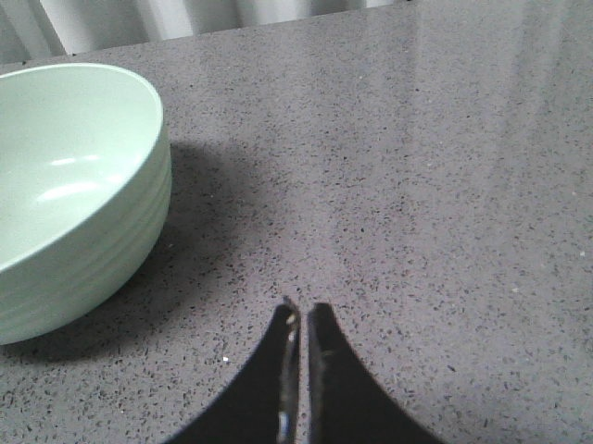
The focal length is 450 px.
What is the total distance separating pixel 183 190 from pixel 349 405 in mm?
301

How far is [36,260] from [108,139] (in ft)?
0.532

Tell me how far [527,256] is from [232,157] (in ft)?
0.749

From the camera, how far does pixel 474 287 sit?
257 mm

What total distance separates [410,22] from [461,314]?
0.372 m

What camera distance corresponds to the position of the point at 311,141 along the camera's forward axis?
376 millimetres

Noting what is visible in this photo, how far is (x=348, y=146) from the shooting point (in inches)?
14.33

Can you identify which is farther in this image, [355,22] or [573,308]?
[355,22]

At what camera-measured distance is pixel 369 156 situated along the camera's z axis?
351mm

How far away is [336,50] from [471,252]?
0.966 ft

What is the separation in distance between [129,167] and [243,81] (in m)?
0.177

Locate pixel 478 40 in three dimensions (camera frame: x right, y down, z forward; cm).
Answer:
(17.8, -17.2, 45.7)

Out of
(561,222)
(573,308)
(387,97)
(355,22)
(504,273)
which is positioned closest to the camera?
(573,308)

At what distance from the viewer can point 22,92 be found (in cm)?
31.6

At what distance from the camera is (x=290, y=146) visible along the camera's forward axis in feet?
1.228

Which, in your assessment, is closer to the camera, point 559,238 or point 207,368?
point 207,368

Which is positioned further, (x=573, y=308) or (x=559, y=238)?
(x=559, y=238)

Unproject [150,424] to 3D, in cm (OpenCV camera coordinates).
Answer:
(-7.4, 10.4, 22.5)

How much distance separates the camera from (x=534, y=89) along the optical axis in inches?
15.15

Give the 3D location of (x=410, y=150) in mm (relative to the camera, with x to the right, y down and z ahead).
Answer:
(85, -48, 350)

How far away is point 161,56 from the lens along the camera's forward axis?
1.722ft

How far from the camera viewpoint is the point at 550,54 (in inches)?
16.51

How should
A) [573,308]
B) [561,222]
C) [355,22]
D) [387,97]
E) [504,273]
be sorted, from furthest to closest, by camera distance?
[355,22]
[387,97]
[561,222]
[504,273]
[573,308]
